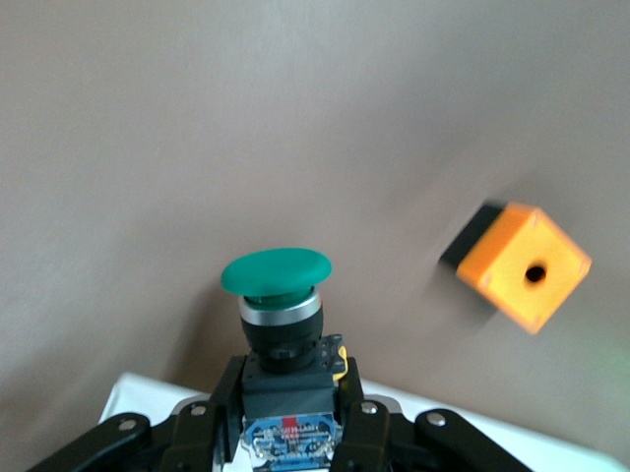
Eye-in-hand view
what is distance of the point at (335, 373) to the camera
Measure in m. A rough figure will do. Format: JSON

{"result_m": 0.14}

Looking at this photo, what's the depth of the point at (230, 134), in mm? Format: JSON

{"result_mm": 290}

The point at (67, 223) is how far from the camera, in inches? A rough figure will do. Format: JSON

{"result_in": 11}

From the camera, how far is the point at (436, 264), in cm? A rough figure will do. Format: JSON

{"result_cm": 35}

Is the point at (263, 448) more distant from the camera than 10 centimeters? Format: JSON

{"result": true}

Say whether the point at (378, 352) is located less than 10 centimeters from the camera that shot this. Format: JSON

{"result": false}

